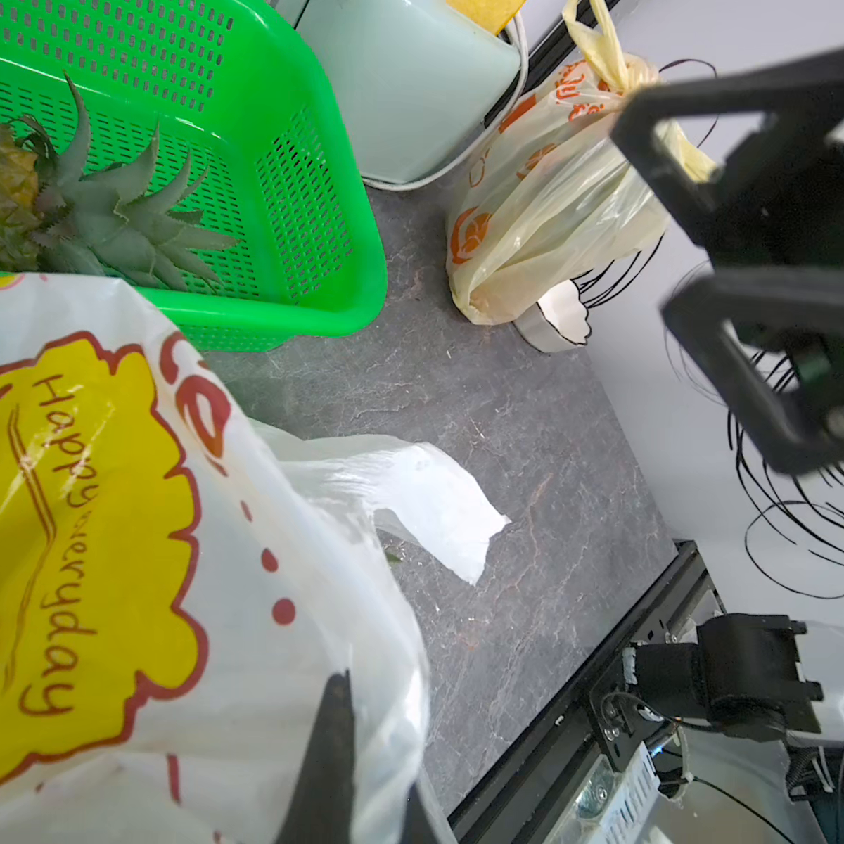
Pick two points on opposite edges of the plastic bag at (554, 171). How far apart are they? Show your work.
Real size: about 18.5 cm
Endpoints: (496, 136), (660, 234)
Size in pixels = sqrt((660 - 496)^2 + (234 - 136)^2) = 191 px
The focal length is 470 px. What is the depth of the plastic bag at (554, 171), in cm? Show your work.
Depth = focal length * real size / size in pixels = 470 * 18.5 / 191 = 45.5 cm
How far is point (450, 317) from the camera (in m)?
0.536
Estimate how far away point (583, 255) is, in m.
0.468
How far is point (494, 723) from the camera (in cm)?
37.5
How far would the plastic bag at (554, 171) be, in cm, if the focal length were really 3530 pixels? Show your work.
Depth = focal length * real size / size in pixels = 3530 * 18.5 / 191 = 341.9 cm
